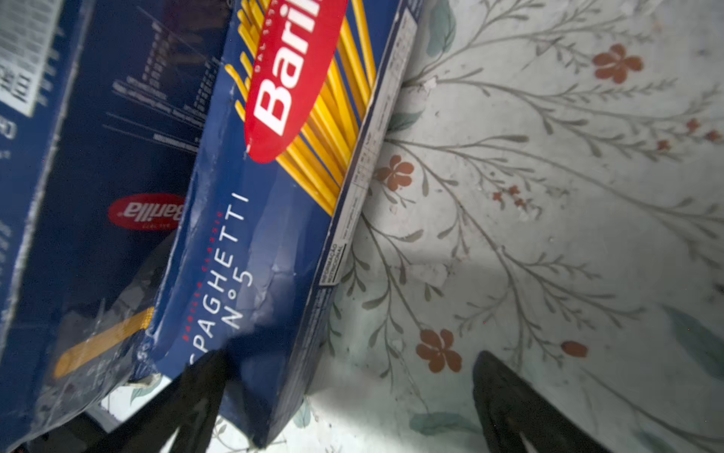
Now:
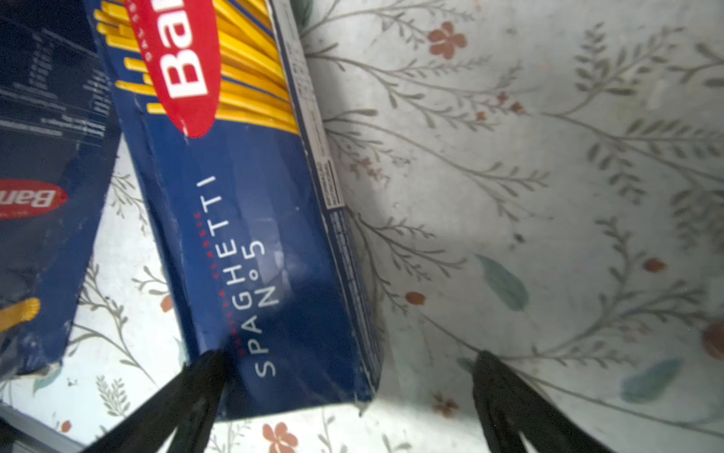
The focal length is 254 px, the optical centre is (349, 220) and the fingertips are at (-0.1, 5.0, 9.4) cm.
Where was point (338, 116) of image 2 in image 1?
[480, 142]
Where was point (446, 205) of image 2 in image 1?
[616, 243]
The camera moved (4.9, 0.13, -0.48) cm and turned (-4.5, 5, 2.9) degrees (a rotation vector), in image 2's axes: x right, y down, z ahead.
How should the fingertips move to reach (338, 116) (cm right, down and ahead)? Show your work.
Match in image 1: (480, 142)
Lens distortion: small
Corrected for the turn = (480, 142) rotated by (4.5, -5, -2.9) degrees = (452, 117)
Disparity in x = 452 - 338 = 114 px
Pixels from centre = 452 - 349 = 103 px
Depth = (focal length * move right - pixels from centre * move ahead) / disparity = (254 * 4.9 - 103 * (-0.48)) / 114 = (1244.6 - (-49.44)) / 114 = 1294.04 / 114 = 11.4 cm
Right of the camera ~ -0.5 cm
Down from the camera ~ -4.3 cm
Offset = (right, down, depth) - fingertips = (-0.5, -4.3, 11.4) - (-0.1, 5.0, 9.4) = (-0.4, -9.3, 2.0) cm
Between the fingers? no
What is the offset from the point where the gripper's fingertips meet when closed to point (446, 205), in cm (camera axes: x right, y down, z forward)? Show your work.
Match in image 1: (616, 243)
Lens distortion: small
Corrected for the turn = (616, 243) rotated by (4.5, -5, -2.9) degrees = (573, 210)
Disparity in x = 573 - 446 = 127 px
Pixels from centre = 573 - 349 = 224 px
Depth = (focal length * move right - pixels from centre * move ahead) / disparity = (254 * 4.9 - 224 * (-0.48)) / 127 = (1244.6 - (-107.52)) / 127 = 1352.12 / 127 = 10.6 cm
Right of the camera = (x - centre x) * depth / focal length = (446 - 349) * 10.6 / 254 = 4.0 cm
Down from the camera = (y - centre y) * depth / focal length = (205 - 220) * 10.6 / 254 = -0.6 cm
Offset = (right, down, depth) - fingertips = (4.0, -0.6, 10.6) - (-0.1, 5.0, 9.4) = (4.1, -5.6, 1.2) cm
Between the fingers? no
